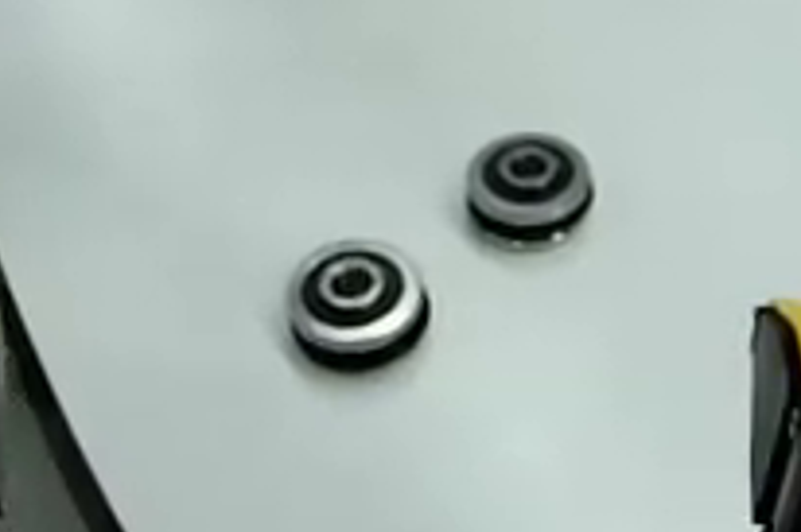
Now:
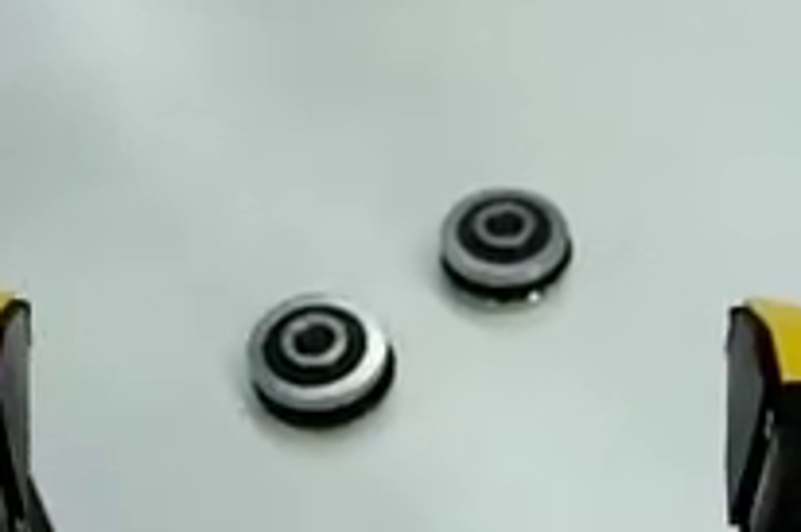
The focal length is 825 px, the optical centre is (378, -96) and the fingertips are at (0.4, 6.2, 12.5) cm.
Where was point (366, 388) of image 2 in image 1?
[401, 330]
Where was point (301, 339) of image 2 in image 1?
[338, 283]
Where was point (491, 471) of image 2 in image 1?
[526, 408]
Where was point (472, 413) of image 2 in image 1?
[502, 355]
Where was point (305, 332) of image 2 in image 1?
[342, 275]
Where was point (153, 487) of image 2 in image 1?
[197, 437]
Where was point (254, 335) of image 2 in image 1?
[292, 281]
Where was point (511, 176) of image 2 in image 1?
[532, 122]
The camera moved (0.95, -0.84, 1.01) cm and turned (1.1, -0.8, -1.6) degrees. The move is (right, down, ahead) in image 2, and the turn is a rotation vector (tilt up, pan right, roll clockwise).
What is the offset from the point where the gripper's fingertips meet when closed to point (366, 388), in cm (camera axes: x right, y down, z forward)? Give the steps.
Match in image 1: (401, 330)
Lens distortion: too large to triangulate
Depth ≈ 20.2 cm
Right of the camera ≈ -0.3 cm
Down from the camera ≈ 13.5 cm
From the fingertips = (right, down, depth) − fingertips = (-0.3, 13.5, 20.2) − (0.4, 6.2, 12.5) = (-0.7, 7.3, 7.7) cm
Would closing now pinch that exact spot? no
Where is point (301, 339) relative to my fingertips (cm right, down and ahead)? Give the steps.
Match in image 1: (338, 283)
Lens distortion: too large to triangulate
Depth ≈ 21.5 cm
Right of the camera ≈ -2.2 cm
Down from the camera ≈ 12.6 cm
From the fingertips = (right, down, depth) − fingertips = (-2.2, 12.6, 21.5) − (0.4, 6.2, 12.5) = (-2.6, 6.4, 9.0) cm
Would closing now pinch that exact spot? no
